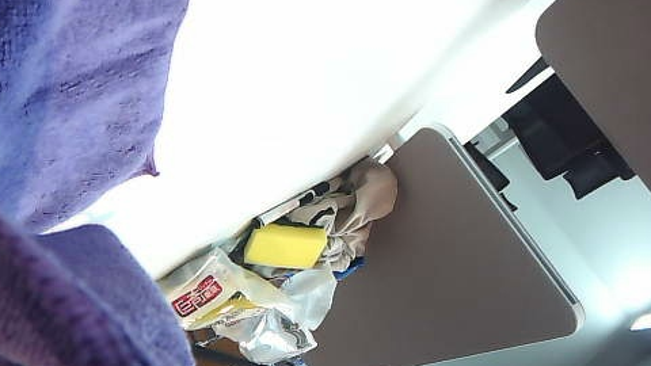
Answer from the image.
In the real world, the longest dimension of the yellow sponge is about 4.3 in.
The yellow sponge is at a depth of 34.0 in.
